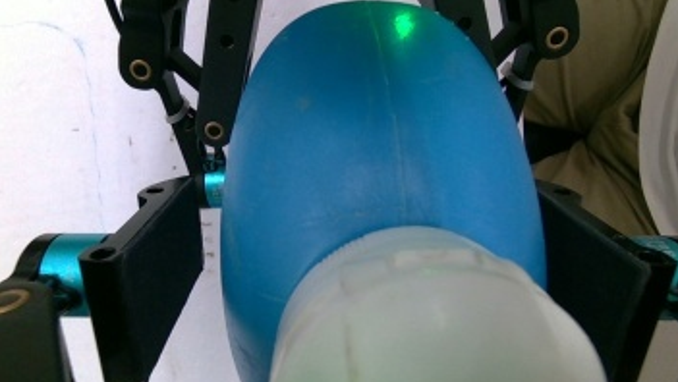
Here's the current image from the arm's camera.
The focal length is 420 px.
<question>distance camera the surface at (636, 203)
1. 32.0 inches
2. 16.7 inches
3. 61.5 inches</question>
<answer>2.</answer>
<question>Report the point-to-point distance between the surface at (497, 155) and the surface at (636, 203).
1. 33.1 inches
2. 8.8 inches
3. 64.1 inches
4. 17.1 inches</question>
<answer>4.</answer>
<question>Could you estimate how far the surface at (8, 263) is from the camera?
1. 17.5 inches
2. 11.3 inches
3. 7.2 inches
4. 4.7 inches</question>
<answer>2.</answer>
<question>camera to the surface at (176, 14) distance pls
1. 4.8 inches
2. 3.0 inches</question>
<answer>1.</answer>
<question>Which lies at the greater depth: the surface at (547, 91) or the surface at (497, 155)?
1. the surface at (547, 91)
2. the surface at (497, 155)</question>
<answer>1.</answer>
